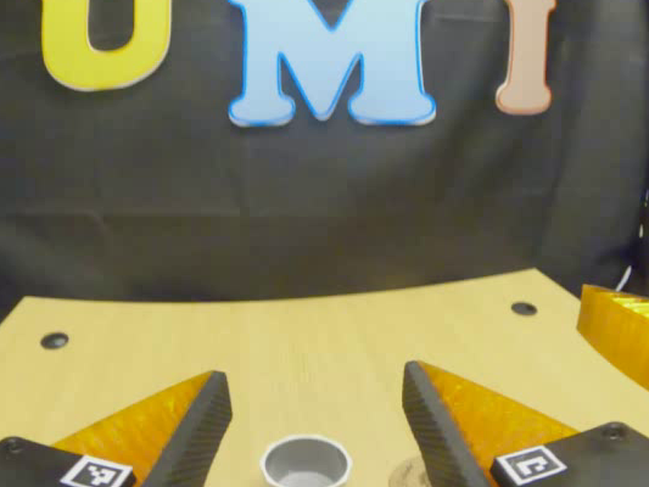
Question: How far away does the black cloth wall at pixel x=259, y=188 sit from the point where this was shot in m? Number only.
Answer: 0.719

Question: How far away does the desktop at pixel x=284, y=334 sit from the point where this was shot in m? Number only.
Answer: 0.651

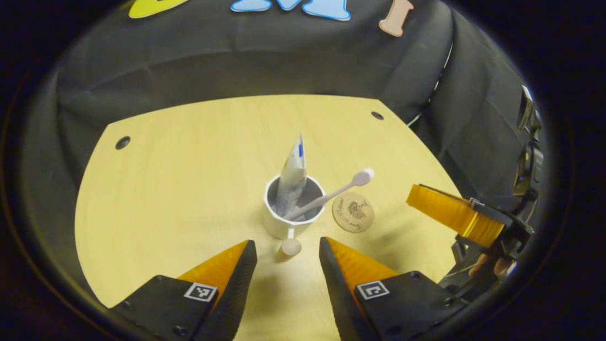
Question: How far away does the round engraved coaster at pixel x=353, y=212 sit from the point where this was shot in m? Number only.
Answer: 0.335

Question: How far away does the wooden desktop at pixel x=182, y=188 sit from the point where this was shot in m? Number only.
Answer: 0.290

